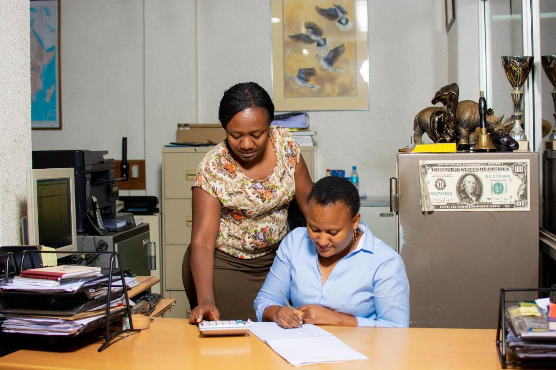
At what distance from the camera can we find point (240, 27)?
423cm

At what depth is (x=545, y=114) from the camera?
2301mm

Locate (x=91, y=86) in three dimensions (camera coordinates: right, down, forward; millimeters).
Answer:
(-1517, -803, 4375)

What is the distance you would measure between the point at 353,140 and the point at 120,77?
193cm

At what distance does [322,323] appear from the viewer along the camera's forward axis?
164 cm

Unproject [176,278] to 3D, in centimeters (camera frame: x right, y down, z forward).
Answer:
(-73, 67, 385)

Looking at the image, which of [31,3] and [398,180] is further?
[31,3]

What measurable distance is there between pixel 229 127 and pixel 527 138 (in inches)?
53.4

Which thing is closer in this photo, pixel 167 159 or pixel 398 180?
pixel 398 180

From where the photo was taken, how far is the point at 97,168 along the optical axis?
113 inches

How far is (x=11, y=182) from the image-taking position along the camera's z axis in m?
2.01

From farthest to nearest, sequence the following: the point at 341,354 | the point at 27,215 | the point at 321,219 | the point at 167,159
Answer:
the point at 167,159 → the point at 27,215 → the point at 321,219 → the point at 341,354

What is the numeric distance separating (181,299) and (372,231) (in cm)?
144

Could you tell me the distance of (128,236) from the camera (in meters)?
2.91

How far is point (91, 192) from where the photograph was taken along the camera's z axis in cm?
282

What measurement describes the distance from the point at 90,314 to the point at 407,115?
3.13 m

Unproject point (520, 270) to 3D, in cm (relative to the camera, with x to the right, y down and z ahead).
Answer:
(95, 33, 211)

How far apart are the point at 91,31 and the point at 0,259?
10.2 ft

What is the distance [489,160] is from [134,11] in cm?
318

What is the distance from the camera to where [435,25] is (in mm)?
4035

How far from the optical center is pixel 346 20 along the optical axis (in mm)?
4113

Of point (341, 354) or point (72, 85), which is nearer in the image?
point (341, 354)

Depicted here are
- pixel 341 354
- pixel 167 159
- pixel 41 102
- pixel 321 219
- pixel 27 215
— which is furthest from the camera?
pixel 41 102
